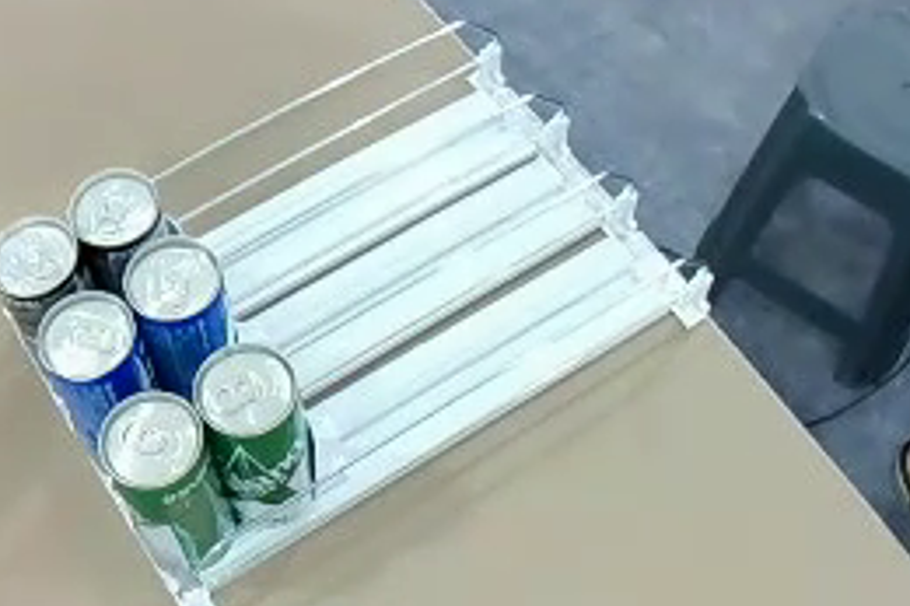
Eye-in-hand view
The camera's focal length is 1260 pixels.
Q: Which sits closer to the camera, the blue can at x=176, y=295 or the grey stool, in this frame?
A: Closer: the blue can
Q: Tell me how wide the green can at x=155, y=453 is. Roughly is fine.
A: I'd say 5 cm.
